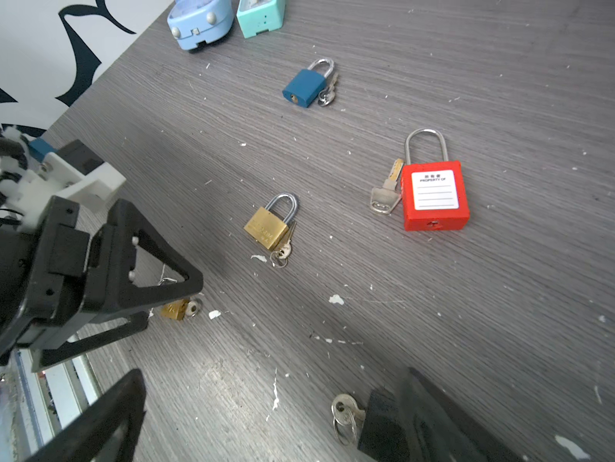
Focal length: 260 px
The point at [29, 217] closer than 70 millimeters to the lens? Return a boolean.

False

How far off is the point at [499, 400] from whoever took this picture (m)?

0.165 meters

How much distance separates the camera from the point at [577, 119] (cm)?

22.6 centimeters

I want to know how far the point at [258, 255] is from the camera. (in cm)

23.1 centimeters

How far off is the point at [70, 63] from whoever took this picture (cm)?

45.8 centimeters

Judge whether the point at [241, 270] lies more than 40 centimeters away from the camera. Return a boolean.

False

